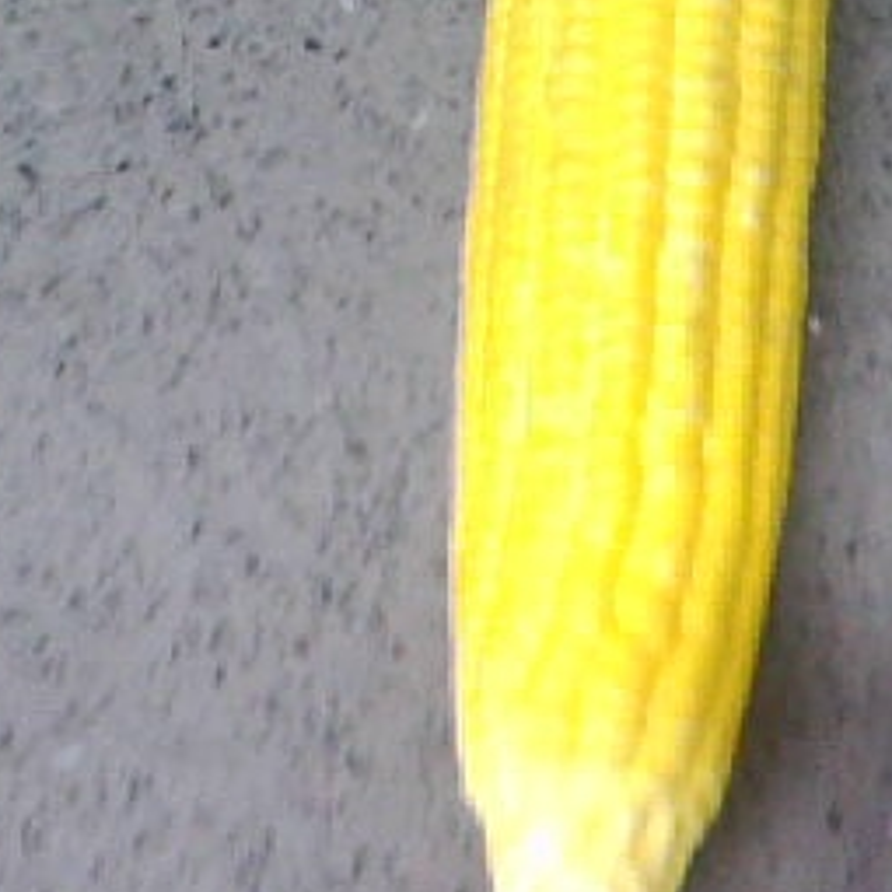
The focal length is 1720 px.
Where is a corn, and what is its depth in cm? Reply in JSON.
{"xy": [655, 29], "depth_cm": 23.0}
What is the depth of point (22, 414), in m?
0.264
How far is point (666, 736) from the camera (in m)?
0.218
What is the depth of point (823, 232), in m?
0.277
